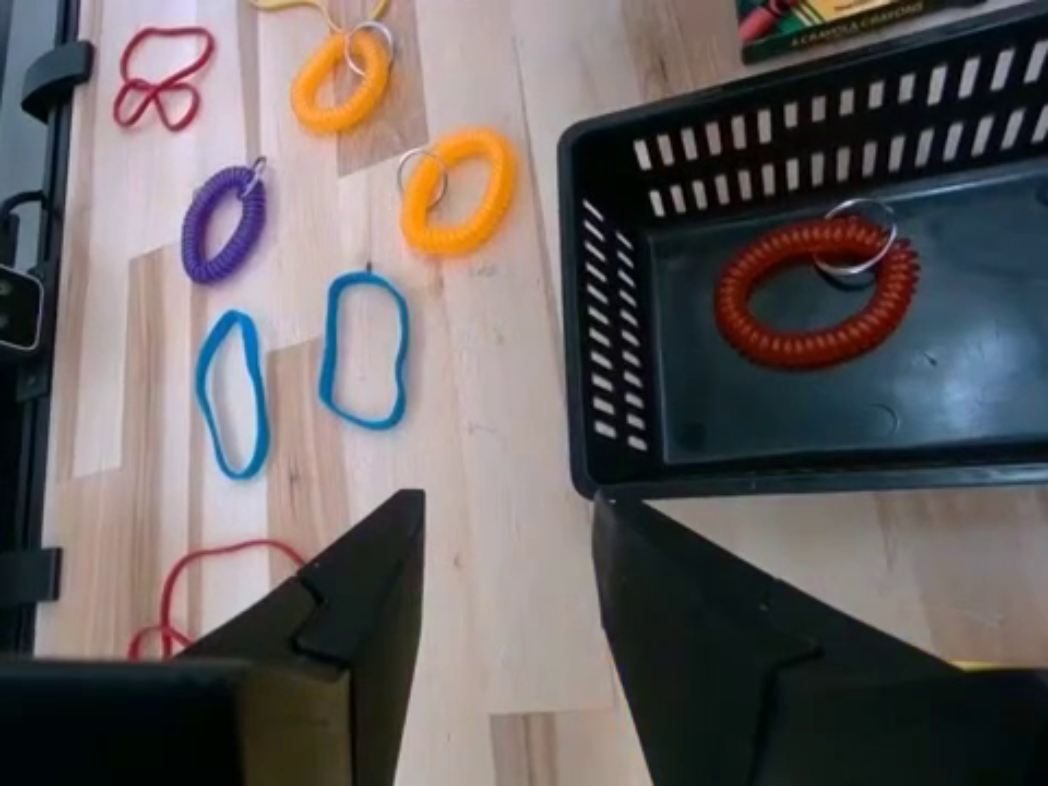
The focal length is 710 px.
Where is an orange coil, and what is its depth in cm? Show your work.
Pixel: (453, 239)
Opposite edges: (424, 251), (497, 134)
Apparent span = √((497 − 424)² + (251 − 134)²) = 138 px
Physical span ≈ 5.5 cm
Depth = focal length × physical span / apparent span = 710 × 5.5 / 138 = 28.3 cm
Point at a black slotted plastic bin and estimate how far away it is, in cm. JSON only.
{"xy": [968, 123], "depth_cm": 19.3}
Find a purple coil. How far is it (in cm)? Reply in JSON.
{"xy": [234, 182], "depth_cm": 34.2}
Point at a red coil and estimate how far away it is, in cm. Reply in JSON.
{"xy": [841, 239], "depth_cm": 21.2}
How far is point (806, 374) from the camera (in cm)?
21.6
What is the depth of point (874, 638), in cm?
6.1
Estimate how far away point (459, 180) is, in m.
0.291
